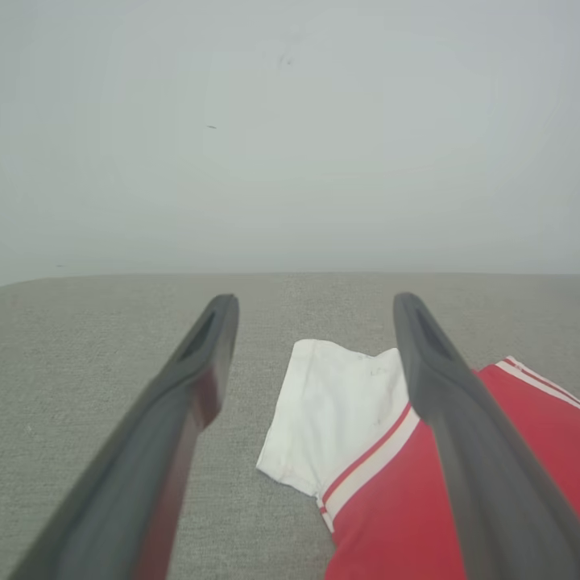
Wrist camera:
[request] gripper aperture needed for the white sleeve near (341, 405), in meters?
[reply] About 0.081 m.
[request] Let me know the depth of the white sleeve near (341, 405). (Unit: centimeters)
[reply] About 29.4 cm.
